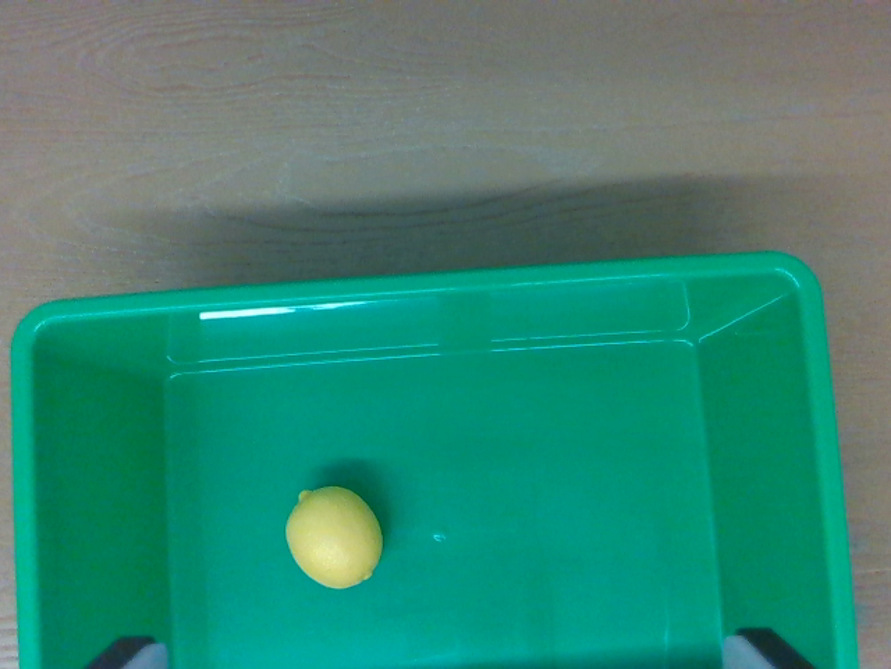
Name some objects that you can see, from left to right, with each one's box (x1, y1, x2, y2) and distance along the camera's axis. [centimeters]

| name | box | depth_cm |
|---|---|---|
| green plastic bin | [13, 254, 858, 669] | 53.7 |
| yellow lemon | [285, 486, 383, 590] | 48.8 |

